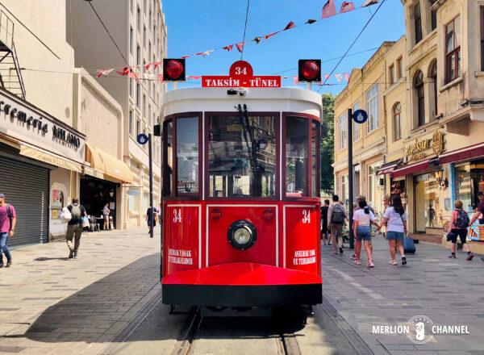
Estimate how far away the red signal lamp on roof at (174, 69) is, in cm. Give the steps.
Edge pixels: (174, 58), (174, 81)
Physical span: about 30.3 cm
Span in the image = 81 - 58 = 23 px
Focal length: about 470 px
Distance = focal length * physical span / span in the image = 470 * 30.3 / 23 = 619.2 cm
